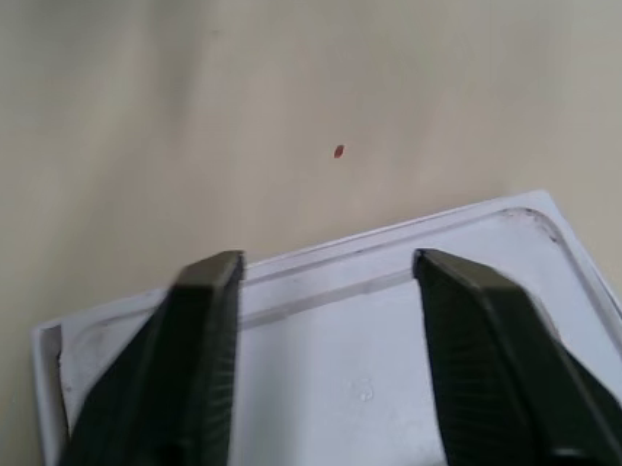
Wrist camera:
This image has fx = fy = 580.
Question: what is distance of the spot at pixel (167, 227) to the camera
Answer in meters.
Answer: It's roughly 0.205 meters from the lens.

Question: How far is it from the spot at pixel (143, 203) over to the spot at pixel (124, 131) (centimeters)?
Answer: Roughly 3.7 centimeters.

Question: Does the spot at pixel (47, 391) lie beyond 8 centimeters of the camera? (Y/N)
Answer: Y

